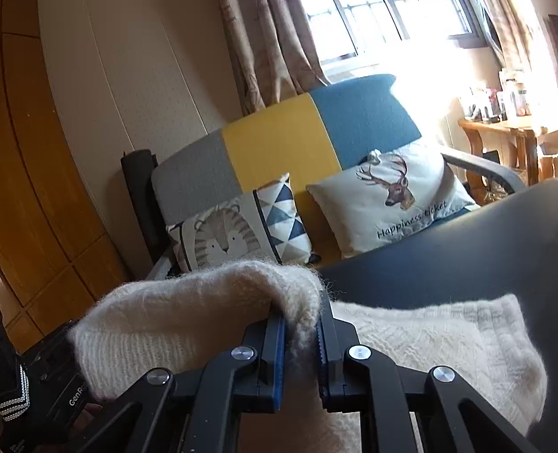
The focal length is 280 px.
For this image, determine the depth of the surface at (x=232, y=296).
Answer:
0.11 meters
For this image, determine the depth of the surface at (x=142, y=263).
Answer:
1.48 meters
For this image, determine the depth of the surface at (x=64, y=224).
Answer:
1.08 meters
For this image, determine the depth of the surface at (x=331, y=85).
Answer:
0.98 meters
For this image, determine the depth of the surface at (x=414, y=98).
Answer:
1.13 meters
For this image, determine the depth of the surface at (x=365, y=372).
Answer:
0.07 meters
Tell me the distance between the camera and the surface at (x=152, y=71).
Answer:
1.08 meters
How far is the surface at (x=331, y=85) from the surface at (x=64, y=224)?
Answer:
1.40 meters
